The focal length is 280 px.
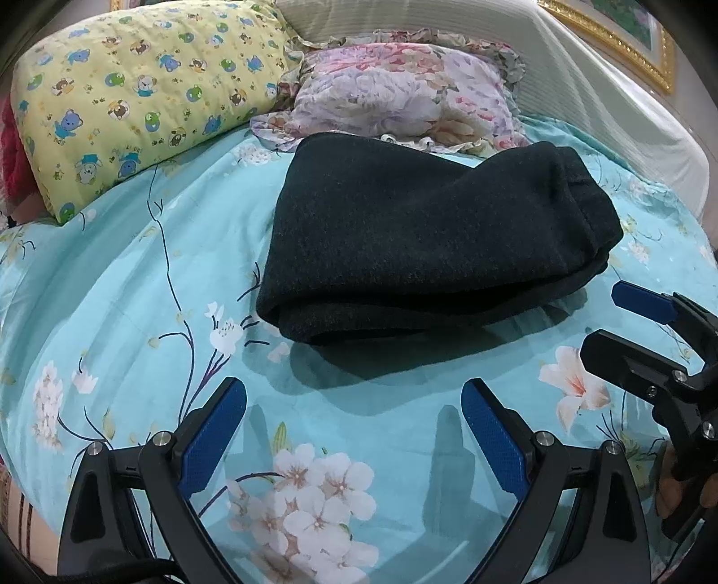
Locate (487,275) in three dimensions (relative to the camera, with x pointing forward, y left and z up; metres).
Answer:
(0.115, -0.061, 0.012)

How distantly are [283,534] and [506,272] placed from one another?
0.15 m

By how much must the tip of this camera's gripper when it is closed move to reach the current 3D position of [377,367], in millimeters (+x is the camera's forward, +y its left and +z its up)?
(7, -12, 1)

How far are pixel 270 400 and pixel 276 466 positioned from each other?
33 millimetres

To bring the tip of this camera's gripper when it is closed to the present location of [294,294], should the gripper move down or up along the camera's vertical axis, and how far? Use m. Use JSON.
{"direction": "up", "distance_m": 0.037}

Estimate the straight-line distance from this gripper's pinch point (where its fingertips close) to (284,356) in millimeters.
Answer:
38

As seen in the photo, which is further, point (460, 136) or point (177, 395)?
point (460, 136)

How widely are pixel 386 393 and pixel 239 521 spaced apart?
9.3 cm

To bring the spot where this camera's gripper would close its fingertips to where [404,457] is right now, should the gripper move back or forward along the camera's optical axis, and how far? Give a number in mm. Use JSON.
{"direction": "back", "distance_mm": 25}

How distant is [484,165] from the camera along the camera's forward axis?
146mm

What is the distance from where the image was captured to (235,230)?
214 mm

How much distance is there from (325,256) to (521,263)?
0.321ft

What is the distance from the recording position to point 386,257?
0.11 metres

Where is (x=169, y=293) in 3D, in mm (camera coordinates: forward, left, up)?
(169, 134, 6)

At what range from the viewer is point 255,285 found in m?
0.17

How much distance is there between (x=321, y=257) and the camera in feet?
0.36

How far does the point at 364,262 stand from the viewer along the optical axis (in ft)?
0.36

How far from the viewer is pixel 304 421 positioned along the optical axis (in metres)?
0.12

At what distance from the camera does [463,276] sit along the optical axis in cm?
11.2

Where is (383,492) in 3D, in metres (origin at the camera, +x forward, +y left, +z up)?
(0.095, -0.013, -0.079)

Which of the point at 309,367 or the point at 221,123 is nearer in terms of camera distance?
the point at 309,367

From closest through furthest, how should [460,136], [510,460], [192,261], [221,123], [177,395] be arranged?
[510,460]
[177,395]
[192,261]
[221,123]
[460,136]

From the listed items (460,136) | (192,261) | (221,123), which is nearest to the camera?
(192,261)

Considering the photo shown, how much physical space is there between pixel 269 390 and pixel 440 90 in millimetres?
454

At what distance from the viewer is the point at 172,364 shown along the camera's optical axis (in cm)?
13.3

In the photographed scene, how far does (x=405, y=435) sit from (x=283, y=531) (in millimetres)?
69

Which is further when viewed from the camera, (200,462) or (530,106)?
(530,106)
